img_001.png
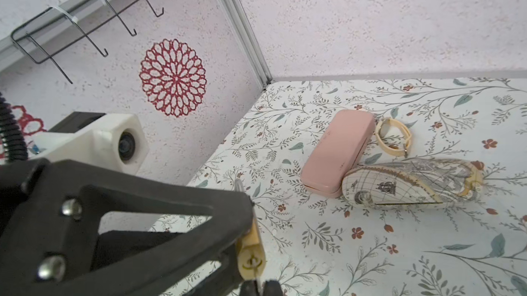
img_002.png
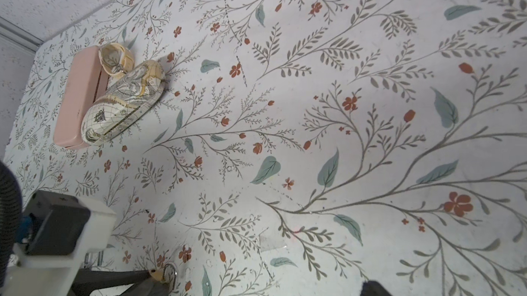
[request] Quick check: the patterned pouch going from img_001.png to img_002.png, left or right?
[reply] left
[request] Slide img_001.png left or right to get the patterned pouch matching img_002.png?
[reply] left
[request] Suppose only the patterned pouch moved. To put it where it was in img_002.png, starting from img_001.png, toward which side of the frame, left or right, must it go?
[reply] left
